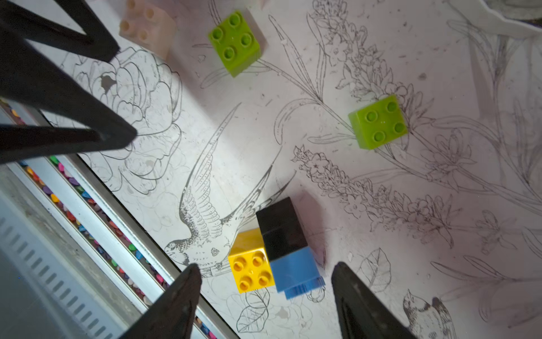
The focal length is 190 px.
**If the image were displayed upside down on a monitor, which of the lime brick @ (377, 123) or the yellow brick @ (247, 257) would a viewer see further down the screen?**
the lime brick

**If the image were flipped only top to bottom, which side of the yellow brick @ (247, 257) would the lime brick @ (377, 123) be on, left or right?**
right

**If you read the image row by row starting at the top edge, which of the lime brick @ (377, 123) or the yellow brick @ (247, 257) comes up first?**
the lime brick

**If the lime brick @ (377, 123) slid steadily rightward across the picture while the yellow brick @ (247, 257) stayed put, would their side-to-side gap shrink at first?**
no

